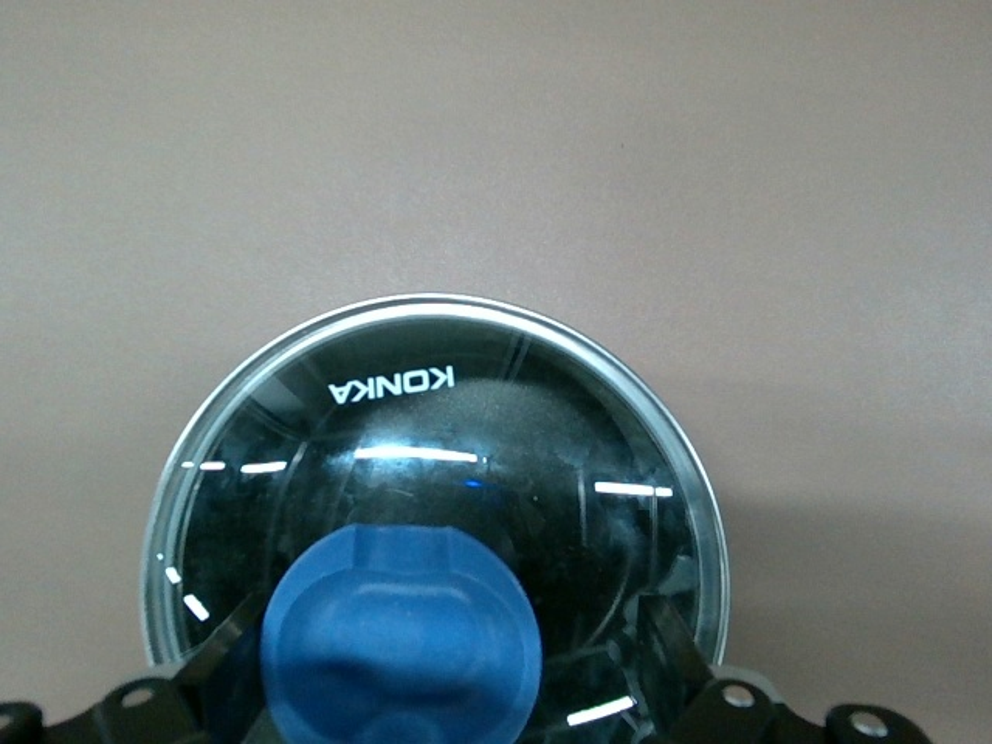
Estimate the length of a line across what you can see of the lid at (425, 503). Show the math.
True size: about 16.7 cm
Edge pixels: (174, 450), (726, 567)
Apparent size = sqrt((726 - 174)^2 + (567 - 450)^2) = 564 px
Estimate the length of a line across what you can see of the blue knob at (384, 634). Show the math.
True size: about 6.1 cm
Edge pixels: (262, 634), (538, 634)
Apparent size = 538 - 262 = 276 px
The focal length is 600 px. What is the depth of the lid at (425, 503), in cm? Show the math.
Distance = focal length * true size / apparent size = 600 * 16.7 / 564 = 17.8 cm
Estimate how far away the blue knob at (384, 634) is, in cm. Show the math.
Distance = focal length * true size / apparent size = 600 * 6.1 / 276 = 13.3 cm
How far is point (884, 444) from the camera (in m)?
0.253
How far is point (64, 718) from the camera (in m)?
0.265
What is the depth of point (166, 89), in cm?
26.8
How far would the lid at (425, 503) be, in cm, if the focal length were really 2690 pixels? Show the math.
Distance = focal length * true size / apparent size = 2690 * 16.7 / 564 = 79.7 cm
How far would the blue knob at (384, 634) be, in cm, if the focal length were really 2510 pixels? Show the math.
Distance = focal length * true size / apparent size = 2510 * 6.1 / 276 = 55.5 cm
